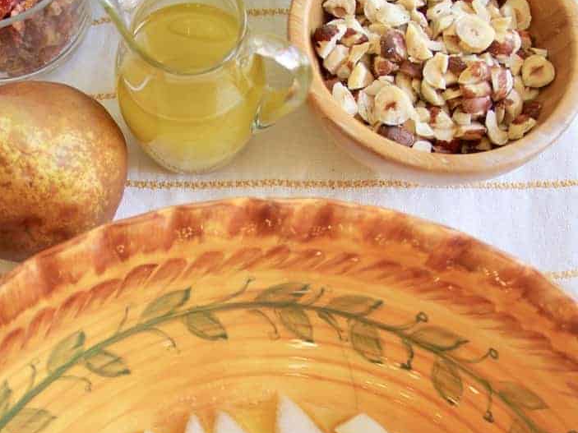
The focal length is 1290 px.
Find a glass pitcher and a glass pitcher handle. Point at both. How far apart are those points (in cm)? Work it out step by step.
Glass pitcher: pixel (196, 65), depth ~ 52.4 cm
Glass pitcher handle: pixel (280, 95), depth ~ 52.4 cm
Difference across the image ~ 3.7 cm
Depth difference = 52.4 - 52.4 = 0.0 cm
Distance = sqrt(difference across the image**2 + depth difference**2) = sqrt(3.7**2 + 0.0**2) = 3.7 cm
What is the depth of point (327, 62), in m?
0.536
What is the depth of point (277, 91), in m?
0.526
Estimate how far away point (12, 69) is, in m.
0.557
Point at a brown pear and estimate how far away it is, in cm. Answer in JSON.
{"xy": [30, 165], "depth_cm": 48.3}
